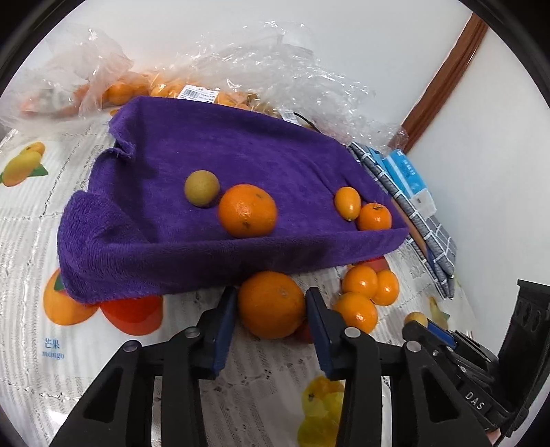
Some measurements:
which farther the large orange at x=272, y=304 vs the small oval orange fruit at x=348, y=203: small oval orange fruit
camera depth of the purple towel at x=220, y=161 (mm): 199
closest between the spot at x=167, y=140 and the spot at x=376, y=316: spot at x=376, y=316
